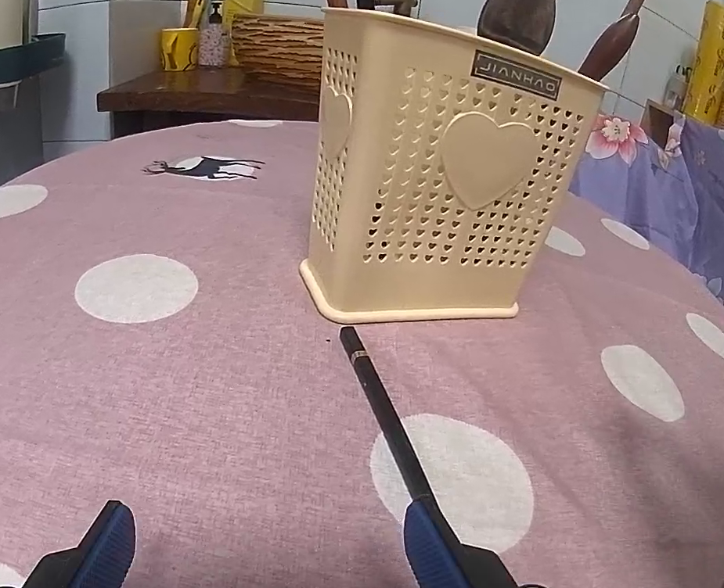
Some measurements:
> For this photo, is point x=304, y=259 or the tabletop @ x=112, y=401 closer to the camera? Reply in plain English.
The tabletop @ x=112, y=401 sits closer.
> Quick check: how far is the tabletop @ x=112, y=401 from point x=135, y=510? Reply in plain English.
About 5.5 cm, straight-line.
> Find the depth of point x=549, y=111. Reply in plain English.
Roughly 21.5 cm from the viewpoint.
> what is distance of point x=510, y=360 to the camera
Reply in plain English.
Close to 25.6 cm.
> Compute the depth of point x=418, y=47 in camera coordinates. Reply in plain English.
Roughly 17.7 cm.
